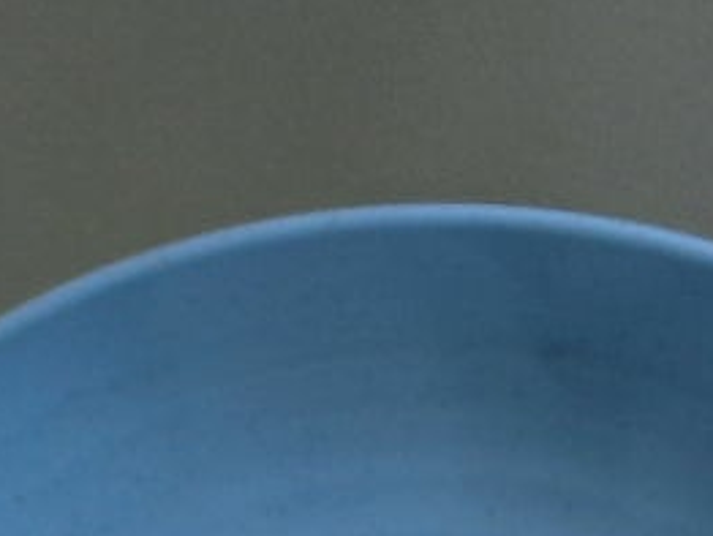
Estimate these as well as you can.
- Guess how far the point at x=268, y=20 is from the lens. Answer in m. Digits only.
= 0.186
- Estimate depth: the point at x=390, y=341. Answer in m. Digits only.
= 0.159
- How far away from the viewer does the point at x=344, y=93 sit? Answer in m. Digits only.
= 0.182
